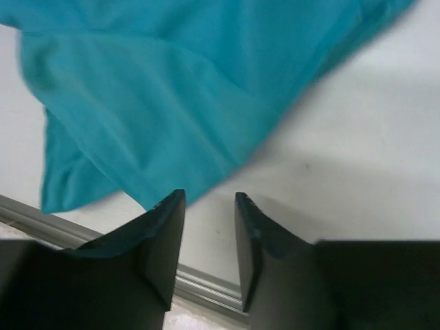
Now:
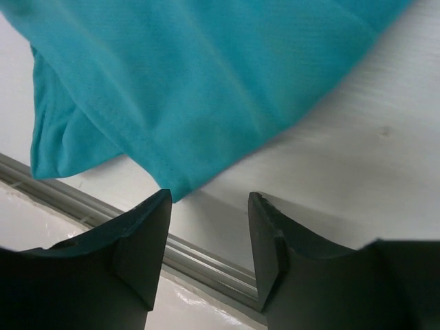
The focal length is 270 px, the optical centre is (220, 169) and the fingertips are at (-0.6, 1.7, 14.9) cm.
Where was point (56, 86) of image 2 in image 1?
[65, 139]
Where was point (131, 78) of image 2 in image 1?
[128, 134]
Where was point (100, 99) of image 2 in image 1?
[103, 148]
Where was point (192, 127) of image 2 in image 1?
[174, 168]
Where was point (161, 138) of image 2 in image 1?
[151, 177]
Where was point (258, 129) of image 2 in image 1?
[221, 168]
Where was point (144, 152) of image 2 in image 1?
[136, 187]
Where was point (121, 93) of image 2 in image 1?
[119, 144]
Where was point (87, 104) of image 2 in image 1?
[92, 152]
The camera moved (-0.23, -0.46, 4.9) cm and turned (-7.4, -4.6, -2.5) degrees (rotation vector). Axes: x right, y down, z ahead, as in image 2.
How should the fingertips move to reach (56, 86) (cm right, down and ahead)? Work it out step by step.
Same point in image 1: (65, 139)
Lens distortion: small
With the camera's turn undone = (65, 139) rotated by (7.4, 4.6, 2.5) degrees = (91, 99)
Disparity in x = 91 - 56 = 35 px
Pixels from centre = 91 - 220 = -129 px
Depth = (focal length · move right - pixels from centre · move ahead) / disparity = (270 · (-0.23) - (-129) · 4.9) / 35 = (-62.1 - (-632.1)) / 35 = 570 / 35 = 16.3 cm
Right of the camera = (x - centre x) · depth / focal length = (56 - 220) · 16.3 / 270 = -9.9 cm
Down from the camera = (y - centre y) · depth / focal length = (86 - 169) · 16.3 / 270 = -5.0 cm
From the fingertips = (right, down, depth) - fingertips = (-9.9, -5.0, 16.3) - (-0.6, 1.7, 14.9) = (-9.3, -6.7, 1.4) cm
If I closed now, would that point be between the fingertips? no
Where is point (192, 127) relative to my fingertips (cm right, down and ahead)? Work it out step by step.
Same point in image 1: (174, 168)
Lens distortion: small
With the camera's turn undone = (174, 168) rotated by (7.4, 4.6, 2.5) degrees = (197, 132)
Disparity in x = 197 - 192 = 5 px, too small to triangulate
Estimated depth ≈ 14.2 cm
Right of the camera = (x - centre x) · depth / focal length = (192 - 220) · 14.2 / 270 = -1.5 cm
Down from the camera = (y - centre y) · depth / focal length = (127 - 169) · 14.2 / 270 = -2.2 cm
From the fingertips = (right, down, depth) - fingertips = (-1.5, -2.2, 14.2) - (-0.6, 1.7, 14.9) = (-0.9, -3.9, -0.7) cm
If I closed now, would that point be between the fingertips? no
